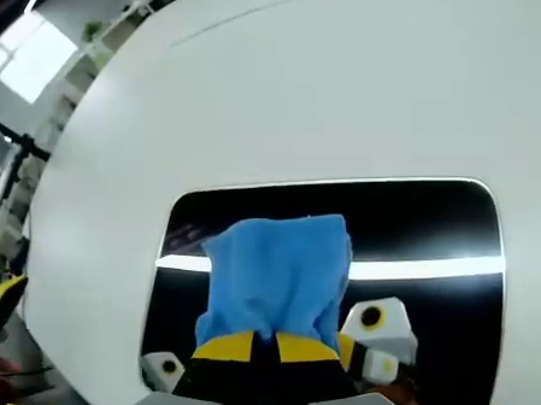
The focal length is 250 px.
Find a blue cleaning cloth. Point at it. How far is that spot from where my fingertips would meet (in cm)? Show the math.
Where the fingertips would meet: pixel (272, 321), depth: about 12.8 cm
Blue cleaning cloth: pixel (280, 273), depth: about 11.2 cm
Forward = object depth - fingertip depth = 11.2 - 12.8 = -1.6 cm
Right of the fingertips: about 0.2 cm
Down from the fingertips: about -3.1 cm
Distance = sqrt(forward^2 + right^2 + down^2) = sqrt((-1.6)^2 + 0.2^2 + (-3.1)^2) = 3.5 cm
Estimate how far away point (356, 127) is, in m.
0.163
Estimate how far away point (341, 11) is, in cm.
23.0
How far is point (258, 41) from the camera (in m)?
0.269
